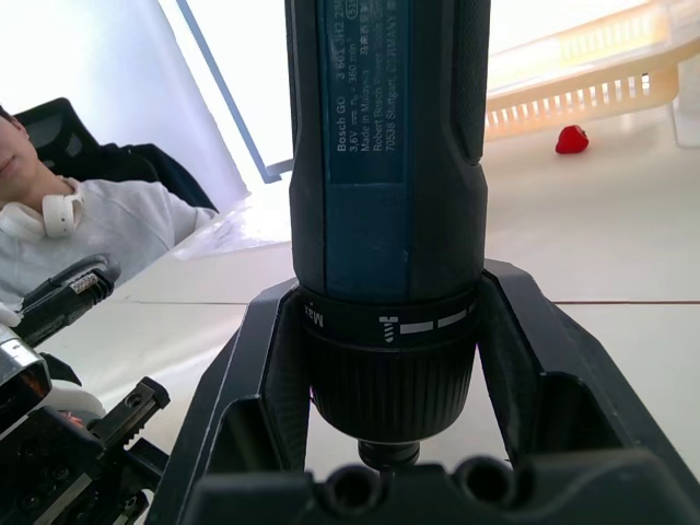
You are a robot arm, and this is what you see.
Of the spot at pixel 20,442 and the spot at pixel 454,73, the one sitting further away is the spot at pixel 20,442.
In camera coordinates, the spot at pixel 545,307 has a depth of seven centimetres.
In the depth comparison of the spot at pixel 18,226 and the spot at pixel 384,233, the closer one is the spot at pixel 384,233.
distance from the spot at pixel 545,307 to the spot at pixel 286,336 is roughly four centimetres
The spot at pixel 334,270 lies at roughly eight centimetres from the camera.
